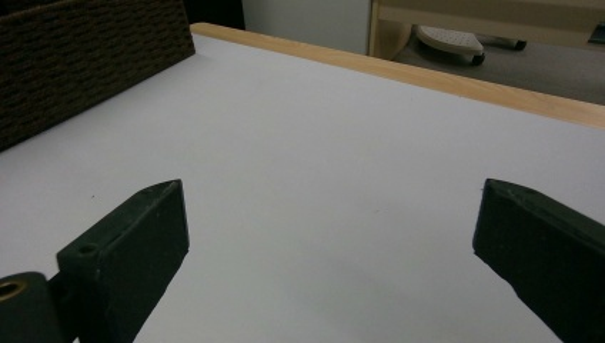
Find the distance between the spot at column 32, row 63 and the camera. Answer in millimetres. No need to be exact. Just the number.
352

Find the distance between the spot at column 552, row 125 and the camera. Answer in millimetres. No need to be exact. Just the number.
330

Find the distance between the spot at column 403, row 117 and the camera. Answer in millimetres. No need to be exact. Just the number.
358

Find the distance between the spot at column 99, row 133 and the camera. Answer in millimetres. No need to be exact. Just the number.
374

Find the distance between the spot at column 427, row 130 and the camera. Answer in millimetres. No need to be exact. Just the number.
338

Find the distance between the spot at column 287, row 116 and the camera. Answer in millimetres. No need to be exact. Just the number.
375

